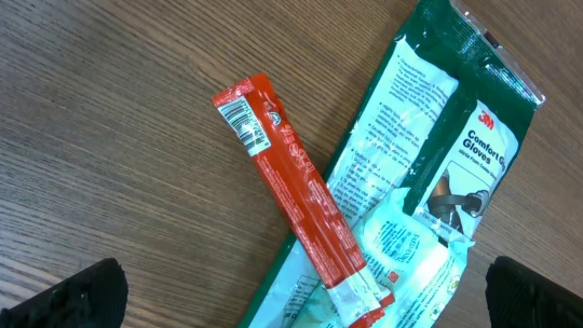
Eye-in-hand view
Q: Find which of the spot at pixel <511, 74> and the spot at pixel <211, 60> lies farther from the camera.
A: In terms of distance to the camera, between the spot at pixel <511, 74> and the spot at pixel <211, 60> the larger belongs to the spot at pixel <511, 74>.
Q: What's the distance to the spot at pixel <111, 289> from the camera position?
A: The distance between the lens and the spot at pixel <111, 289> is 0.083 m.
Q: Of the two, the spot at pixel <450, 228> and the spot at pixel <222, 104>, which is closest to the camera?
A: Comparing how far the spot at pixel <450, 228> and the spot at pixel <222, 104> are from the camera, the nearer is the spot at pixel <222, 104>.
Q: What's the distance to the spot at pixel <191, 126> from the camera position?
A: The distance from the camera to the spot at pixel <191, 126> is 0.191 m.
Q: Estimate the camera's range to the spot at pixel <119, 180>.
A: The z-distance from the camera to the spot at pixel <119, 180> is 0.183 m.
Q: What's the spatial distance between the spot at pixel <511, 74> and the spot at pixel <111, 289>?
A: Between the spot at pixel <511, 74> and the spot at pixel <111, 289>, the distance is 0.274 m.
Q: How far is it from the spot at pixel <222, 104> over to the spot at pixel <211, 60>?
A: The distance separating the spot at pixel <222, 104> and the spot at pixel <211, 60> is roughly 0.024 m.
